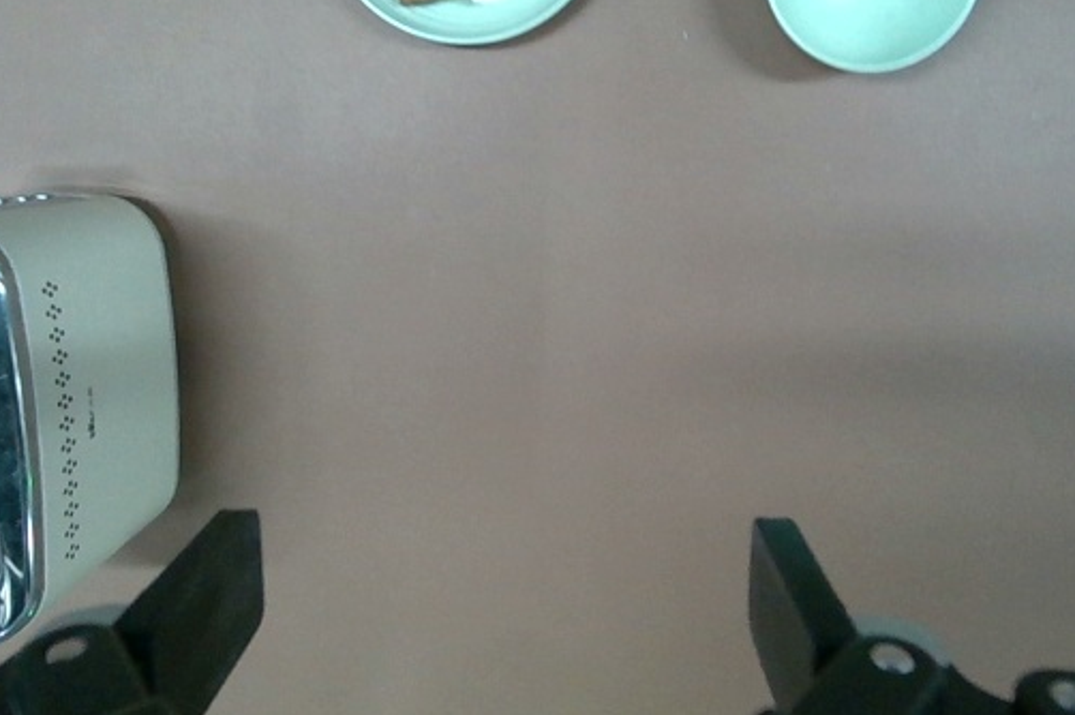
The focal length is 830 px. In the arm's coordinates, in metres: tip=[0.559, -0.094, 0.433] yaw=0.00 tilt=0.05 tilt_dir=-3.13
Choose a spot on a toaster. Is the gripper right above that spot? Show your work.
Toaster: pixel (22, 345)
Going straight down, the gripper lands at: (577, 281)
Gap right in the picture ≈ -0.297 m
Gap up in the picture ≈ -0.011 m
Picture right, in the arm's axes = (cos(yaw), sin(yaw)) = (cos(0.00), sin(0.00)) = (1.000, 0.000)
Picture up, in the arm's axes = (-sin(yaw), cos(yaw)) = (0.000, 1.000)
Move = gap right × picture right + gap up × picture up = -0.297 × (1.000, 0.000) + (-0.011) × (0.000, 1.000) = (-0.297, -0.011) m
New position = tip + move = (0.559, -0.094) + (-0.297, -0.011) = (0.262, -0.105) m
Length of the move = √((-0.297)² + (-0.011)²) = 0.297 m
Lined up (within 0.02 m)? 0.297 ≥ 0.02, so no
